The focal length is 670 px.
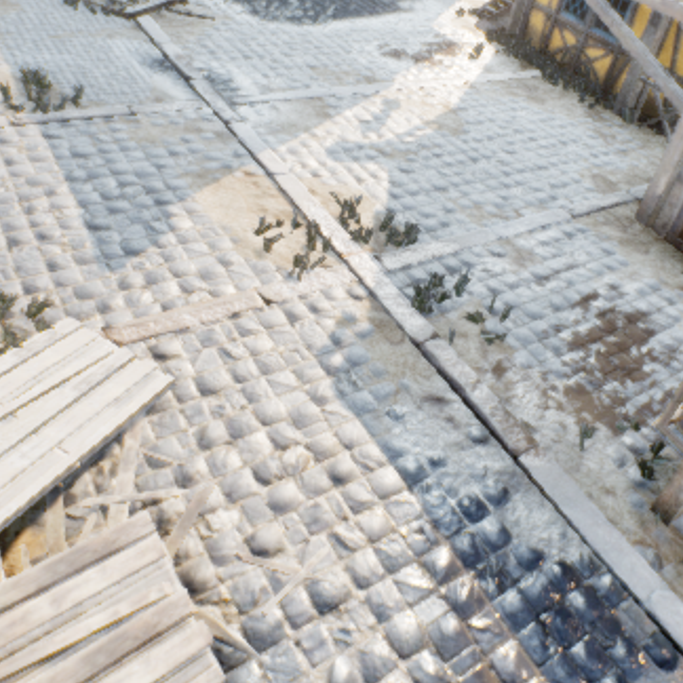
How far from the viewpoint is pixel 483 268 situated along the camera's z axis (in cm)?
768

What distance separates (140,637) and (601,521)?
11.0 feet

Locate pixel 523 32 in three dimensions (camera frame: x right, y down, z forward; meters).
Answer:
(3.91, -6.64, 13.26)

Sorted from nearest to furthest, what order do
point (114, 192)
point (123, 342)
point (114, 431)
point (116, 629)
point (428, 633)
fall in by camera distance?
point (116, 629) < point (428, 633) < point (114, 431) < point (123, 342) < point (114, 192)

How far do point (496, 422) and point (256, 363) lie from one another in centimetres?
218

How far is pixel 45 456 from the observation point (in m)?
5.19

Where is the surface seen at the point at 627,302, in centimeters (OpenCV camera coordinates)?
(335, -47, 758)

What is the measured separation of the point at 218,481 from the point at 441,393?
2.08m

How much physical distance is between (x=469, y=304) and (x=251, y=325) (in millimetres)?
2301

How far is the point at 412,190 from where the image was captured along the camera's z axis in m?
8.69

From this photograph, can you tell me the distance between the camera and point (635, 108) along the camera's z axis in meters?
11.6

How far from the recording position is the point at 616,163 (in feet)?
33.4

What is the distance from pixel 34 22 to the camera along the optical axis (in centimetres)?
1083

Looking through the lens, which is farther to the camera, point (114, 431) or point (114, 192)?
point (114, 192)

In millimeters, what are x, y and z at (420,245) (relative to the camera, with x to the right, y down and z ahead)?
(949, -1163, 7819)

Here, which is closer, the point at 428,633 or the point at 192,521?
the point at 428,633

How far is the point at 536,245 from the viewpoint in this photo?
26.8ft

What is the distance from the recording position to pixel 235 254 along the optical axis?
727 cm

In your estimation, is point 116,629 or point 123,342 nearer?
point 116,629

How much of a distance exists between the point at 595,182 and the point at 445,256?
3.50m

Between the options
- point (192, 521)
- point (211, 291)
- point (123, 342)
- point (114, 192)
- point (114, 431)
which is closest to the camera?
point (192, 521)

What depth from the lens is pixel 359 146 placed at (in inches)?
368

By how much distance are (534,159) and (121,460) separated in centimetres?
736
